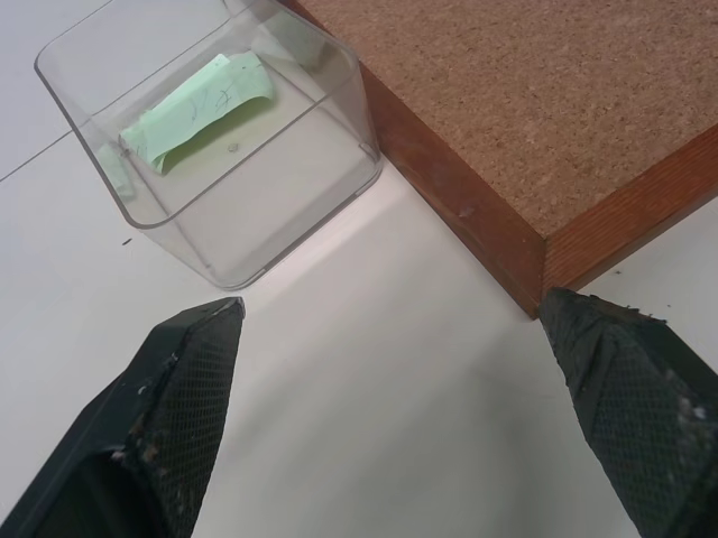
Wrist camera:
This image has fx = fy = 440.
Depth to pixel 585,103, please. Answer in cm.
Approximately 17.0 centimetres.
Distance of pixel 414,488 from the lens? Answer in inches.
The depth is 5.5 inches.
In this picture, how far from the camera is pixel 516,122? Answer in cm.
About 17.6 centimetres.
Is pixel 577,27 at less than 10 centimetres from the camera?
No
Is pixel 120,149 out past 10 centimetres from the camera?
Yes
